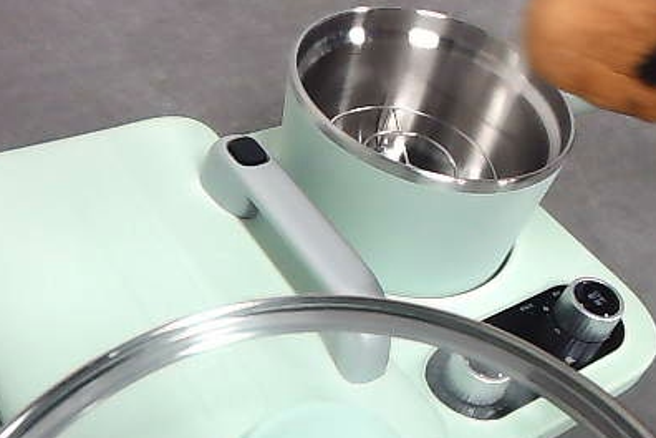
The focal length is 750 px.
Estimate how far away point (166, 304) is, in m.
0.346
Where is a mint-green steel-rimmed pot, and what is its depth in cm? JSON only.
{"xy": [424, 136], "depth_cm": 46.9}
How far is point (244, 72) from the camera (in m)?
0.625
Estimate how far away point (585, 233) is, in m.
0.576
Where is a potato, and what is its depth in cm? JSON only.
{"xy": [597, 19], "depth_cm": 26.5}
